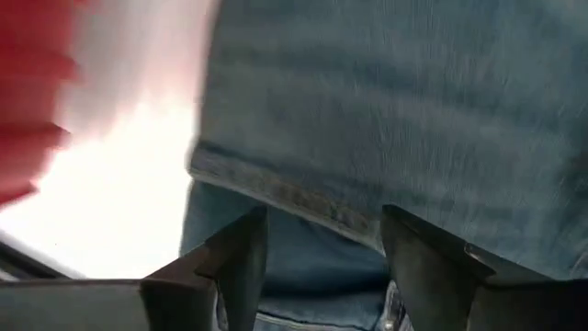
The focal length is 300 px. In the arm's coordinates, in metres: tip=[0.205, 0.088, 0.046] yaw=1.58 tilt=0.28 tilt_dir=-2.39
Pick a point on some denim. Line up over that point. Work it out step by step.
Denim: at (401, 102)
Where the gripper would land: (332, 195)
Gap right in the image ≈ 0.031 m
Gap up in the image ≈ 0.045 m
Image right, in the arm's axes = (cos(yaw), sin(yaw)) = (cos(1.58), sin(1.58)) = (-0.009, 1.000)
Image up, in the arm's axes = (-sin(yaw), cos(yaw)) = (-1.000, -0.009)
Move = gap right × image right + gap up × image up = 0.031 × (-0.009, 1.000) + 0.045 × (-1.000, -0.009) = (-0.045, 0.031) m
New position = tip + move = (0.205, 0.088) + (-0.045, 0.031) = (0.160, 0.119) m
Length of the move = √((-0.045)² + 0.031²) = 0.055 m
Lined up already (within 0.02 m)? 0.055 ≥ 0.02, so no
